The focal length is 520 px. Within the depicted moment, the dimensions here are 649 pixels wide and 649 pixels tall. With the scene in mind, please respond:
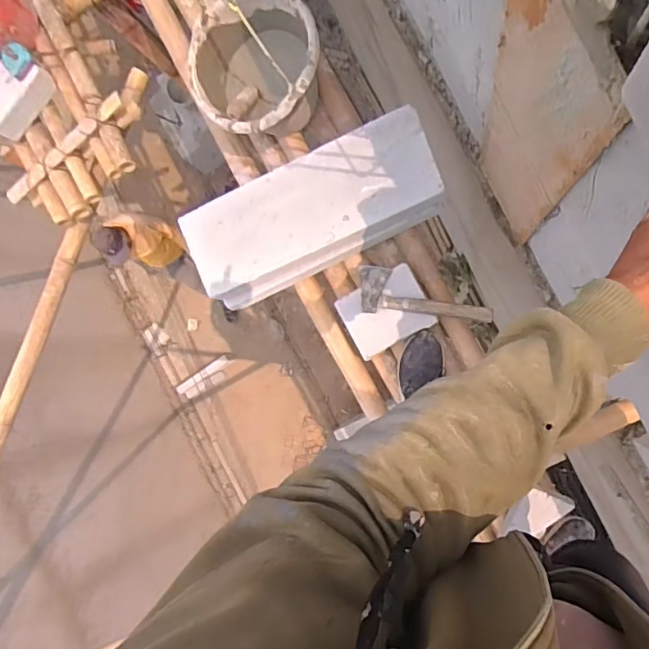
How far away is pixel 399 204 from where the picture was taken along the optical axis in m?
1.171

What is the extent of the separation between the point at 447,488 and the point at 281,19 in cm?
125.1

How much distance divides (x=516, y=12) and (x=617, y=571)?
0.891 m

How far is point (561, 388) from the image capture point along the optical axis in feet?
1.005

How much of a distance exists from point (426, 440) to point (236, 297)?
108.3 cm

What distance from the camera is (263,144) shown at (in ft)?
4.726

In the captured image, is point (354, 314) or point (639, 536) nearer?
point (354, 314)

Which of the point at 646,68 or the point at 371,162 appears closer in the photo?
the point at 646,68

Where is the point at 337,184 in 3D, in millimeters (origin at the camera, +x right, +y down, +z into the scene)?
(44, -298, 1216)

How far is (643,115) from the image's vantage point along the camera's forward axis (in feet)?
1.578

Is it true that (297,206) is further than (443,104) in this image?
No

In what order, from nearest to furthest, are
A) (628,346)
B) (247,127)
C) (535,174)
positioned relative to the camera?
(628,346) < (535,174) < (247,127)

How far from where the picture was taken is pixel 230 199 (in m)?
1.291

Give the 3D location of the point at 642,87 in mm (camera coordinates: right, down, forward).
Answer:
(285, -207, 450)

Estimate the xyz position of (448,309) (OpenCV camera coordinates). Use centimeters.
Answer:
(29.7, -2.7, 118.6)

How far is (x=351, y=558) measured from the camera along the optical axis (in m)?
0.243

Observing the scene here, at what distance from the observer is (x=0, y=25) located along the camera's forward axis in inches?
60.05

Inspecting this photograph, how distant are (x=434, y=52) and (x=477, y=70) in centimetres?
31.4

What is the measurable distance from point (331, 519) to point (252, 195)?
1.095m

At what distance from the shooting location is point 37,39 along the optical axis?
1.584 meters

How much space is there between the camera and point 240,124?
1254mm

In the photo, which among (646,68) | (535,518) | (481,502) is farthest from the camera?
(535,518)

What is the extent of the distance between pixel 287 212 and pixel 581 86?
0.756m
